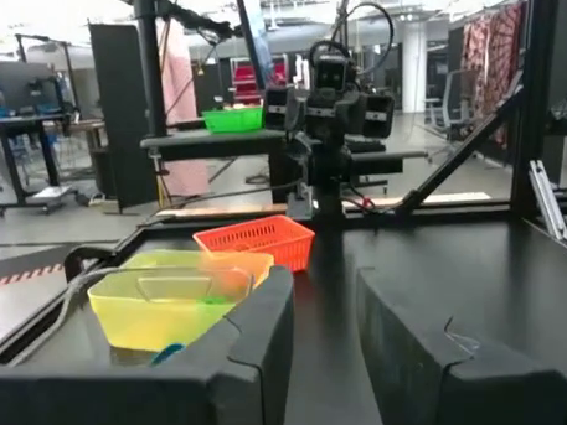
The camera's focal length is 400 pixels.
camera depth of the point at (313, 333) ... 17.2 inches.
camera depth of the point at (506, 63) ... 153.3 inches.
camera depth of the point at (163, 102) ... 45.7 inches.
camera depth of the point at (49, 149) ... 167.7 inches.
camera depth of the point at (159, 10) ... 43.9 inches.
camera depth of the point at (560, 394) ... 1.3 inches.
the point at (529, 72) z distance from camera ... 26.1 inches.
